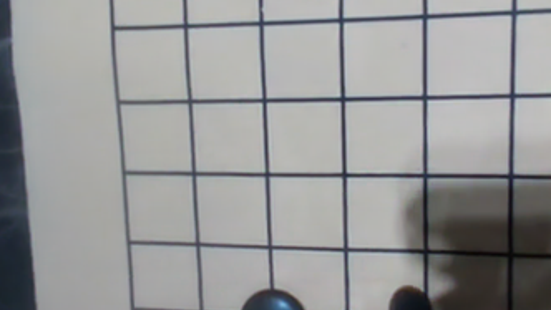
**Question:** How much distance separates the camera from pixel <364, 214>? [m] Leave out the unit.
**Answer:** 0.224

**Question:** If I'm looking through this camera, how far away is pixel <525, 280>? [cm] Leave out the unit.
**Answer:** 21.5

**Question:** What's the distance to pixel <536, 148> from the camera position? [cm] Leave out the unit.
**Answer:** 20.9

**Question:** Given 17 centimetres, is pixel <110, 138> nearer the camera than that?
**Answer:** no

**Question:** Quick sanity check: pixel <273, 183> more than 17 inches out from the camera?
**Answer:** no

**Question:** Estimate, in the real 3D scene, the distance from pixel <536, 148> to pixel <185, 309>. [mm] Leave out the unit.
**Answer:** 120

